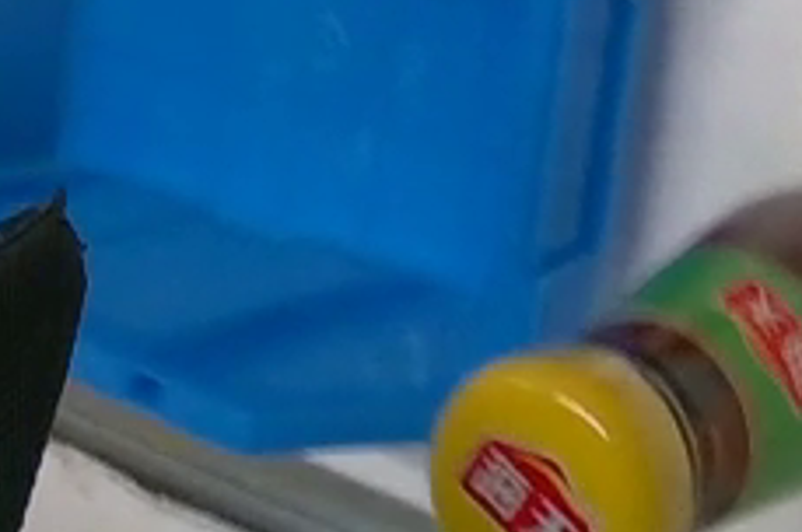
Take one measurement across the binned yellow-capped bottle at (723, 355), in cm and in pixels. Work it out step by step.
Physical span ≈ 3.9 cm
Endpoints: (669, 262), (800, 489)
Span in the image = √((800 - 669)² + (489 - 262)²) = 262 px
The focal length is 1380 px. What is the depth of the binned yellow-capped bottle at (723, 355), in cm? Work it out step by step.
Distance = focal length · physical span / span in the image = 1380 · 3.9 / 262 = 20.5 cm
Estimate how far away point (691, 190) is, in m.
0.364
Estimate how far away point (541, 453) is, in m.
0.168
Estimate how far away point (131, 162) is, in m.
0.465
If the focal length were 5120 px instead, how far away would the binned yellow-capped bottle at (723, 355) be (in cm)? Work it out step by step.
Distance = focal length · physical span / span in the image = 5120 · 3.9 / 262 = 76.2 cm
